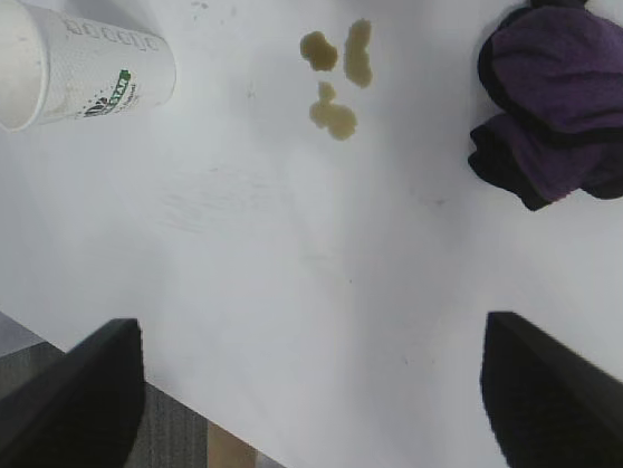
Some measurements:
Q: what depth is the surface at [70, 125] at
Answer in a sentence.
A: From where the picture was taken, the surface at [70, 125] is about 52.5 cm away.
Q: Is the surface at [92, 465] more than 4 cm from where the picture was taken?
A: yes
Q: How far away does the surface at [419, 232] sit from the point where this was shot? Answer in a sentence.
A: The photo places the surface at [419, 232] at a depth of 34.1 cm.
